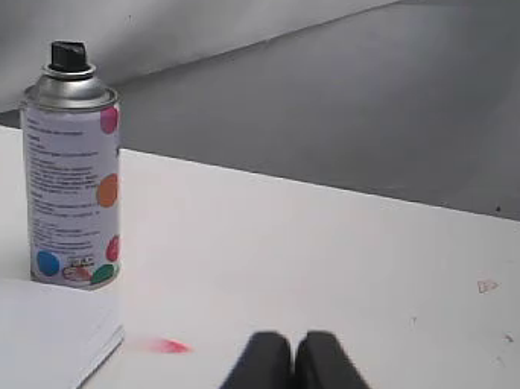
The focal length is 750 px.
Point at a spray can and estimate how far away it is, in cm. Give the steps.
Pixel: (67, 110)
Edges: (67, 41), (72, 286)
Span in the image = √((72 - 67)² + (286 - 41)²) = 245 px
Real span ≈ 16.1 cm
Depth = focal length × real span / span in the image = 750 × 16.1 / 245 = 49.3 cm
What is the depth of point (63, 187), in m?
0.476
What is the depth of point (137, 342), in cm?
46.6
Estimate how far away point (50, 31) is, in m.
1.011
